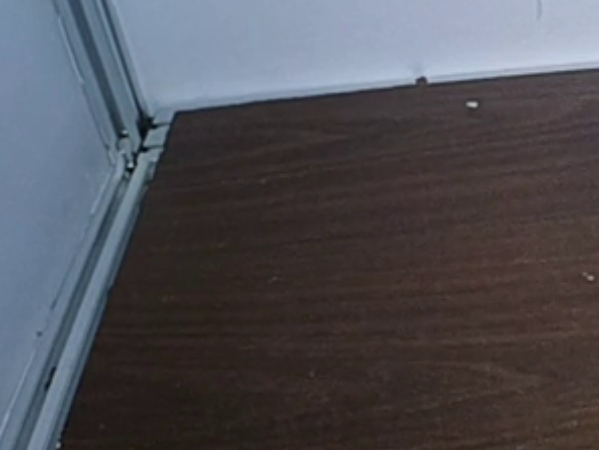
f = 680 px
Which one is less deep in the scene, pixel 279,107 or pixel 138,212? pixel 138,212
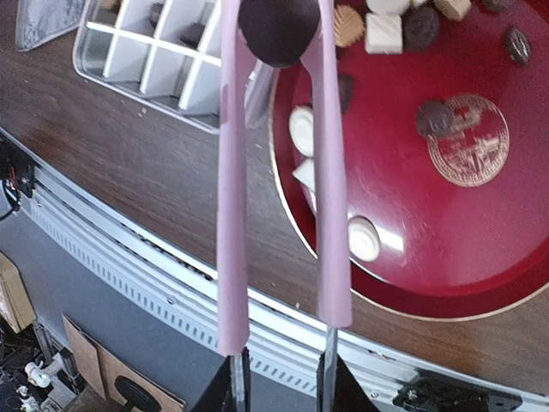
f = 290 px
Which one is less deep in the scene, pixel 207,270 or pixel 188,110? pixel 188,110
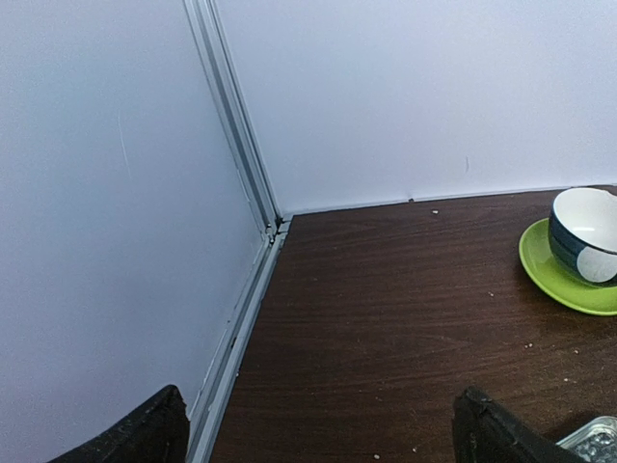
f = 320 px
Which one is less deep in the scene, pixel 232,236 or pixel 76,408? pixel 76,408
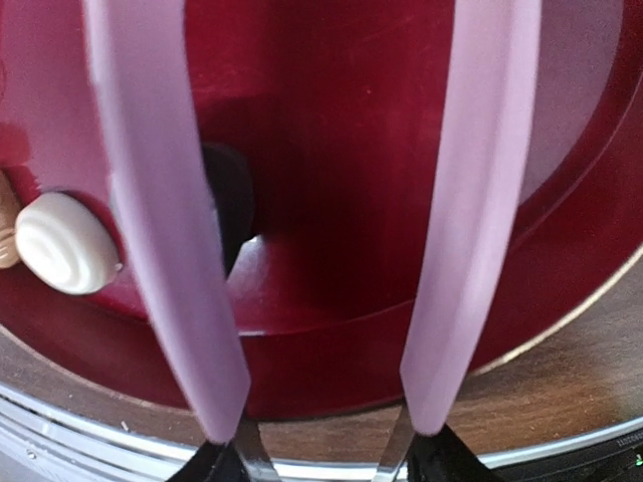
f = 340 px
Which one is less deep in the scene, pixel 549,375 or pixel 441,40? pixel 441,40
